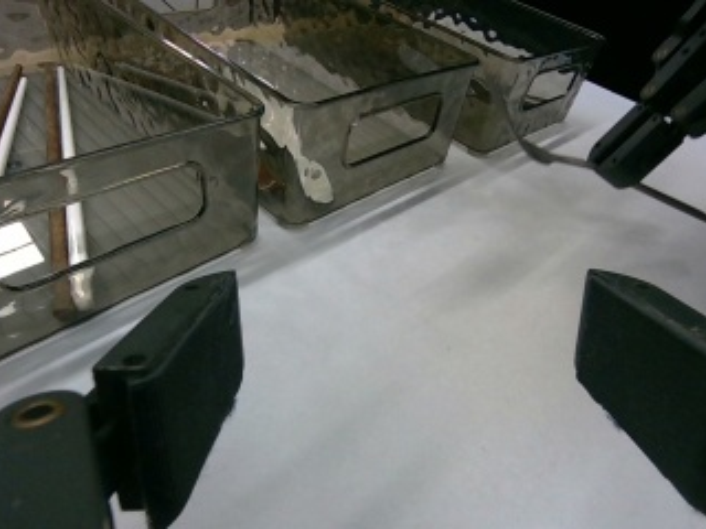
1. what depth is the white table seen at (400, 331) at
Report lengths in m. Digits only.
0.231
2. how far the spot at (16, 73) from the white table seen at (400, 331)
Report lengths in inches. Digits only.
13.3
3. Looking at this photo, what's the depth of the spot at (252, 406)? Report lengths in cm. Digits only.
19.2
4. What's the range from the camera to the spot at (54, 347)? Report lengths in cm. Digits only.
19.8
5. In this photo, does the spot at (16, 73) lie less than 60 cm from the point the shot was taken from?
Yes
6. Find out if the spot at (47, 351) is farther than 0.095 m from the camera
Yes
